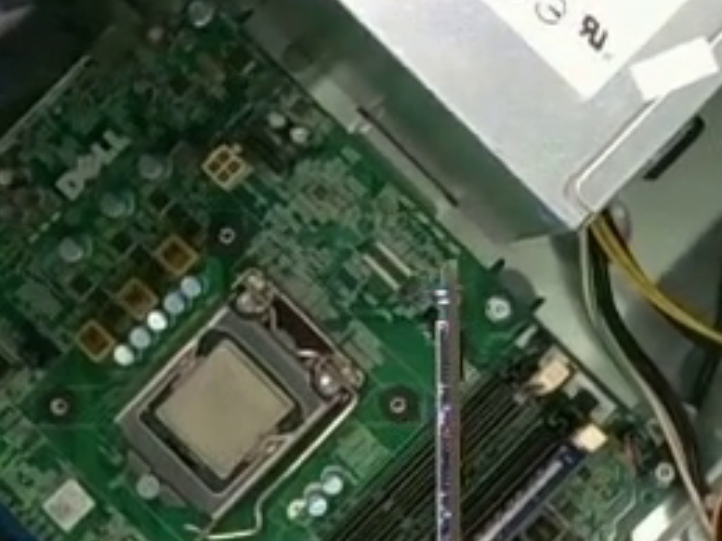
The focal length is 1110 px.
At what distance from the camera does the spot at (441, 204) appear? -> 35 cm.
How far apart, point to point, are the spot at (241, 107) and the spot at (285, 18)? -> 3 cm.
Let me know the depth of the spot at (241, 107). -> 35 cm.
